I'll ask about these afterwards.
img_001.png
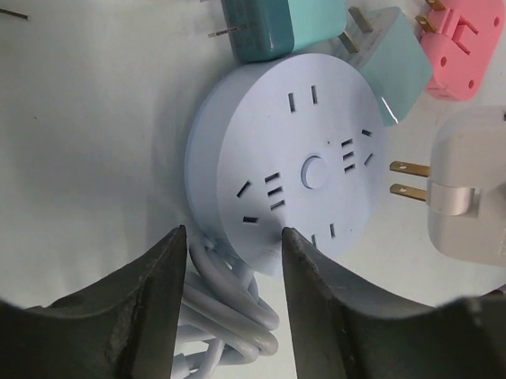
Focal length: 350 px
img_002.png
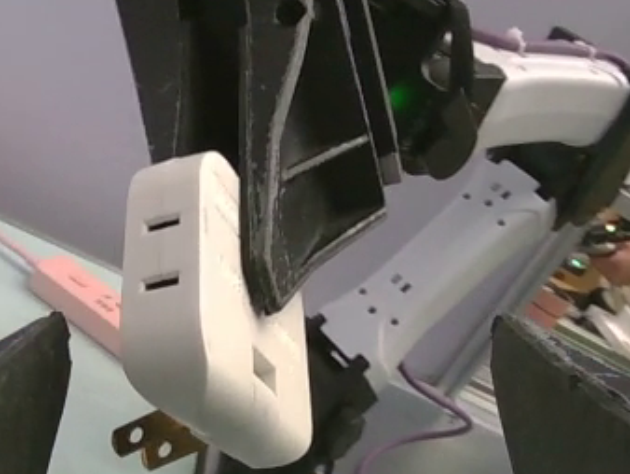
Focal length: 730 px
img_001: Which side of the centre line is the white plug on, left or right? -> Right
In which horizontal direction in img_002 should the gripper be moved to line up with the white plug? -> Left
